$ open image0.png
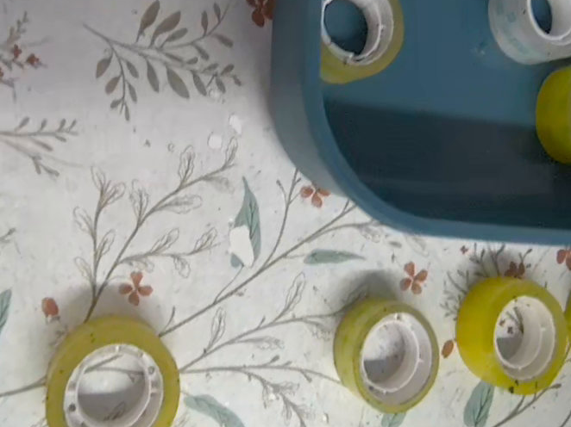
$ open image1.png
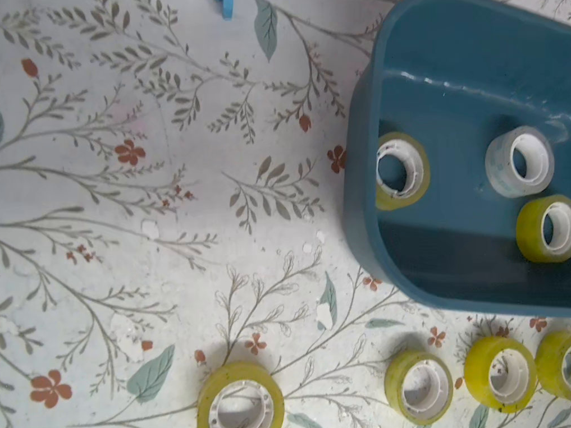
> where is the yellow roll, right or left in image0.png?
Right.
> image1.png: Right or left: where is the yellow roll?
Right.
